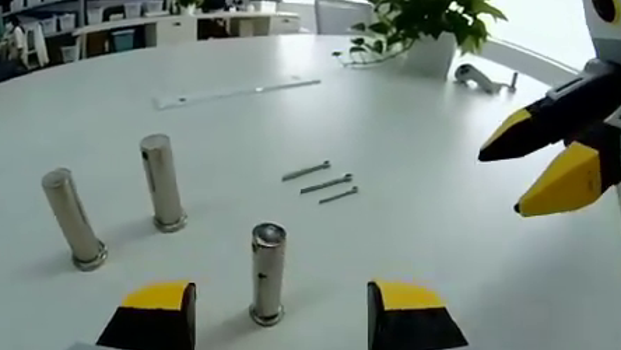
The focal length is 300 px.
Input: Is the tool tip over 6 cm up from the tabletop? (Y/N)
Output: N
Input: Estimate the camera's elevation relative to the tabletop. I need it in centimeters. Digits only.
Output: 14.6
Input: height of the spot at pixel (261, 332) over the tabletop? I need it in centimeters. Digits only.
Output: 0.0
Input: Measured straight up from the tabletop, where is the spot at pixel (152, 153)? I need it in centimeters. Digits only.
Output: 6.1
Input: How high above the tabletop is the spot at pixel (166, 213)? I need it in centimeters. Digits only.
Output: 1.6
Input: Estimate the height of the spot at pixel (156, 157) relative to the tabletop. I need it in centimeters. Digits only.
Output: 5.9
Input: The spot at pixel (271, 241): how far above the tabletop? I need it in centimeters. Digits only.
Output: 6.2
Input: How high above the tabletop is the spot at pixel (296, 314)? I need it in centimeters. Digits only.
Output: 0.0
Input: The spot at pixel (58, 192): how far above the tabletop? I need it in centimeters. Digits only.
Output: 6.0
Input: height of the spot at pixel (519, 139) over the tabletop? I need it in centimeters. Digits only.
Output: 9.3
